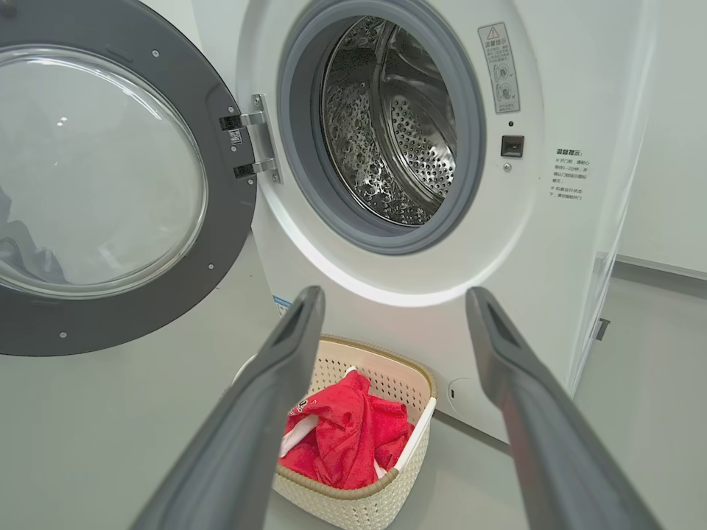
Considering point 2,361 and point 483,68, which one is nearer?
point 483,68

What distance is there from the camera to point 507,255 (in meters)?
0.395

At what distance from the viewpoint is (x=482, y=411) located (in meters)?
0.524

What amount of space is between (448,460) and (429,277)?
0.298 metres

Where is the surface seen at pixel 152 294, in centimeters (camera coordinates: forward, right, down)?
(53.2, -28.7, 4.2)

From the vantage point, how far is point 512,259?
0.392m

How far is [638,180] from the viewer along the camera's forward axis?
76.9cm

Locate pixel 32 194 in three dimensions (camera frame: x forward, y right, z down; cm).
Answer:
(41.8, -35.4, -7.7)

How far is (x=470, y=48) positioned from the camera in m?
0.354

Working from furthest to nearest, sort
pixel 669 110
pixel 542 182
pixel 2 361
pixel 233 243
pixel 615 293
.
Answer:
pixel 2 361 → pixel 615 293 → pixel 669 110 → pixel 233 243 → pixel 542 182

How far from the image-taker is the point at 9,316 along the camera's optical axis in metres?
0.436

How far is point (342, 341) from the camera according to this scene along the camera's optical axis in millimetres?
617

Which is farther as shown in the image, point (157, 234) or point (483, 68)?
point (157, 234)

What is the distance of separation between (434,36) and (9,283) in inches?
21.42

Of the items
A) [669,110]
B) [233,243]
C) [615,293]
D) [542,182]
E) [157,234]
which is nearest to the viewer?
[542,182]

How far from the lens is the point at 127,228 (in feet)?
1.614

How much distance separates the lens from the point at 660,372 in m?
0.636

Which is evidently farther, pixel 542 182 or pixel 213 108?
pixel 213 108

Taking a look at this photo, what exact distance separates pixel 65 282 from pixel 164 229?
13.2 centimetres

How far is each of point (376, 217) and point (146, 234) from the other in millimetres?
335

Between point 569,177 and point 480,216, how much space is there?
108 mm

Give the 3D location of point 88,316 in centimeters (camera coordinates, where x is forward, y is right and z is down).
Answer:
(49.1, -34.8, 6.8)

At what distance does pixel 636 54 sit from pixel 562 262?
18.3cm
